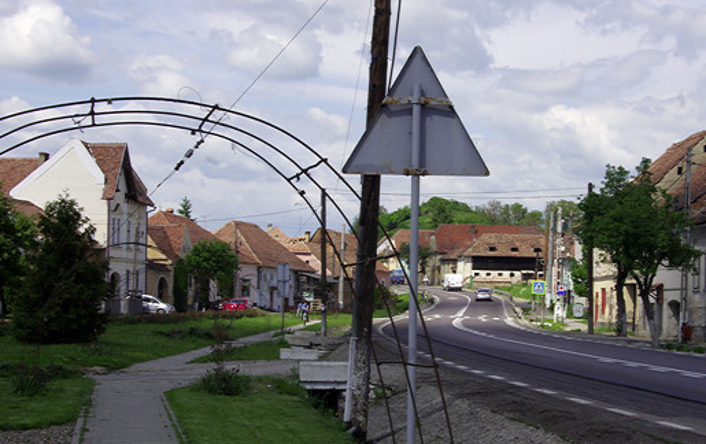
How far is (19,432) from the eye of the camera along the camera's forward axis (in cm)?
1335

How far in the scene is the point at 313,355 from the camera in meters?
21.8

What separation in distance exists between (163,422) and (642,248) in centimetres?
3466

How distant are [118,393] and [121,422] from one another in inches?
172

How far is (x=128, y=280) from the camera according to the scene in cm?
6725

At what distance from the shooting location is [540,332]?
54456 mm

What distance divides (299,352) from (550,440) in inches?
496

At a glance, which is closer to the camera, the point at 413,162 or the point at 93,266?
the point at 413,162

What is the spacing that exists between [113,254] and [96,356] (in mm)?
40910

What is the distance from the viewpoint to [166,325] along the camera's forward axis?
159 feet

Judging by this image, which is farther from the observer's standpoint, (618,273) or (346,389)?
(618,273)

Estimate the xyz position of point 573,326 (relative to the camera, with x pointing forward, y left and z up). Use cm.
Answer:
(6870, -1603, -761)

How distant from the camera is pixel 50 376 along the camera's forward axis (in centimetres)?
1941

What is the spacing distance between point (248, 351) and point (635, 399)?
20050mm

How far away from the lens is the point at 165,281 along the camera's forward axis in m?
78.0

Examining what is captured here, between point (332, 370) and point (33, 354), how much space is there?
44.2 ft

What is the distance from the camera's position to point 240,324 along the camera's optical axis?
56709mm

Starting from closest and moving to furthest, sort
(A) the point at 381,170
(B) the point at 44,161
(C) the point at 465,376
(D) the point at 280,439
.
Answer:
(A) the point at 381,170 < (D) the point at 280,439 < (C) the point at 465,376 < (B) the point at 44,161

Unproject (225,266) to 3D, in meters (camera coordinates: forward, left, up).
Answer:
(73.97, 9.80, -3.44)

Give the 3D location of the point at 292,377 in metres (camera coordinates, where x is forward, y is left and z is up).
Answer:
(21.68, 1.37, -3.53)

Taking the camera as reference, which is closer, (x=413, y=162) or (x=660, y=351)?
(x=413, y=162)

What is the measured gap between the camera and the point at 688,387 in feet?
59.1

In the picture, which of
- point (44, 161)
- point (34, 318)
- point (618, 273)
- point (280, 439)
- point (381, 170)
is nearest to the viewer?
point (381, 170)
